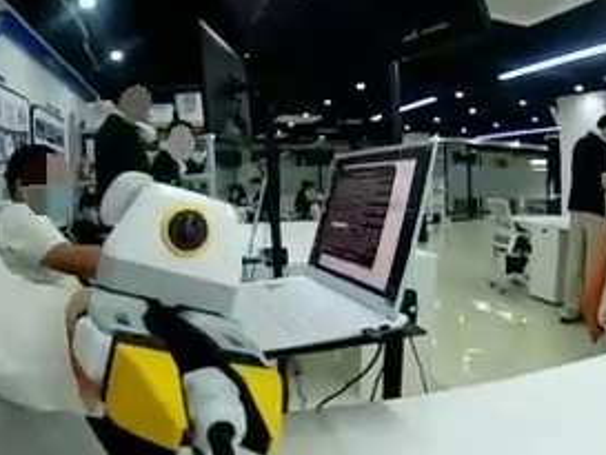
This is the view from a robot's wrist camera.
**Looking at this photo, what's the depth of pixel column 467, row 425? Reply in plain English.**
Seen from the camera, pixel column 467, row 425 lies at a depth of 0.59 meters.

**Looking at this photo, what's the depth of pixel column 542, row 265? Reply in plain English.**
Seen from the camera, pixel column 542, row 265 lies at a depth of 3.60 meters.

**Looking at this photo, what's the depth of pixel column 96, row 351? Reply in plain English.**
Seen from the camera, pixel column 96, row 351 lies at a depth of 0.18 meters.

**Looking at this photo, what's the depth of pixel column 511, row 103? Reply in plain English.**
Seen from the camera, pixel column 511, row 103 lies at a depth of 5.13 meters.

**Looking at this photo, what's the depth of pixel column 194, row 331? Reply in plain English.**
Seen from the camera, pixel column 194, row 331 lies at a depth of 0.22 meters.

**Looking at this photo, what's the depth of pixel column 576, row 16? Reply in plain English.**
Seen from the camera, pixel column 576, row 16 lies at a depth of 3.29 meters.

